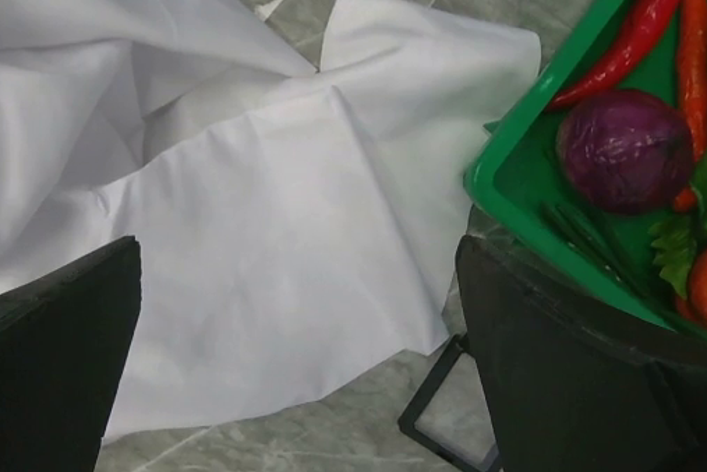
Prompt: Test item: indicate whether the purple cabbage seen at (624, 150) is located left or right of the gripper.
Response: right

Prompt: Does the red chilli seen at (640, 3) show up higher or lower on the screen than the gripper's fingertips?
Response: higher

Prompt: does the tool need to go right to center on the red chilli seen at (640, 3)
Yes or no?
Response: yes

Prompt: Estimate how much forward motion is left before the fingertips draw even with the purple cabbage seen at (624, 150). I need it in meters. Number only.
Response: 0.126

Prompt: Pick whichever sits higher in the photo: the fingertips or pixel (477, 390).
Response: the fingertips

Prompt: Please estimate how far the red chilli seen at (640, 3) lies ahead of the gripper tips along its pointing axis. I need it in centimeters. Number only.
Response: 21.6

